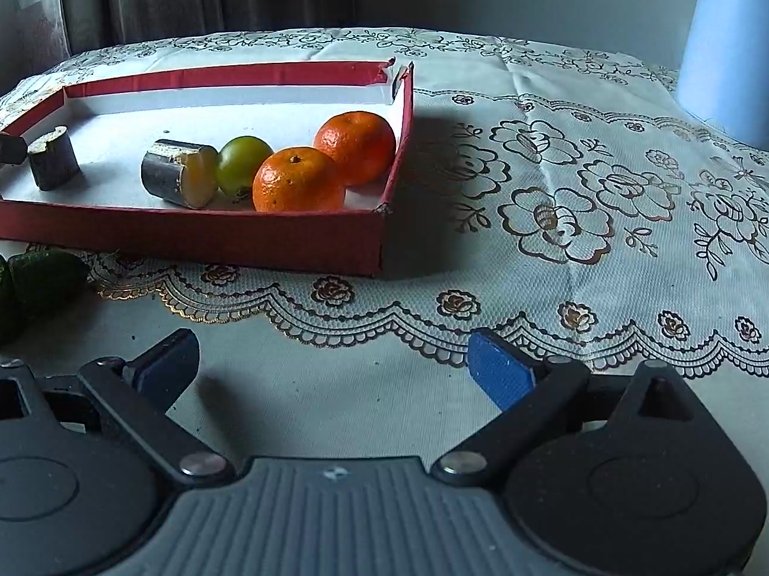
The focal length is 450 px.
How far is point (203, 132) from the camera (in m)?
0.312
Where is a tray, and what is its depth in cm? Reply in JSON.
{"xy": [102, 208], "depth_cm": 18.5}
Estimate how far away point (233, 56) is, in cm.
48.1
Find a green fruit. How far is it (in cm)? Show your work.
Position in the image: (243, 154)
Edges: (224, 193), (254, 137)
Apparent size = sqrt((254 - 224)^2 + (193 - 137)^2) = 64 px
Real size: about 3.4 cm
Depth = focal length * real size / apparent size = 450 * 3.4 / 64 = 23.9 cm
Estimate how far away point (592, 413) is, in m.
0.078
